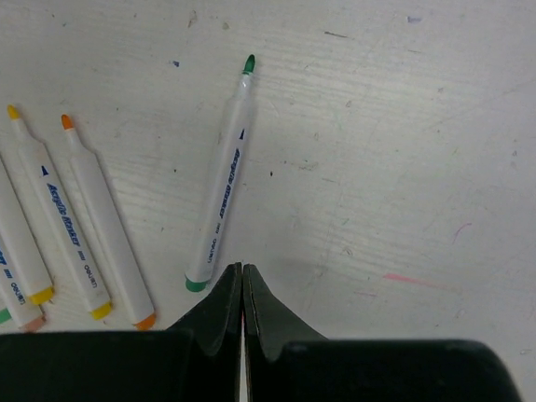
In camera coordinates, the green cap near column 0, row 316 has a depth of 193 millimeters.
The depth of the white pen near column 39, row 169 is 174 millimeters.
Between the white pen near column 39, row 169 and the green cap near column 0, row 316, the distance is 84 millimeters.
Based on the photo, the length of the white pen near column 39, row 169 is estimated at 112 millimeters.
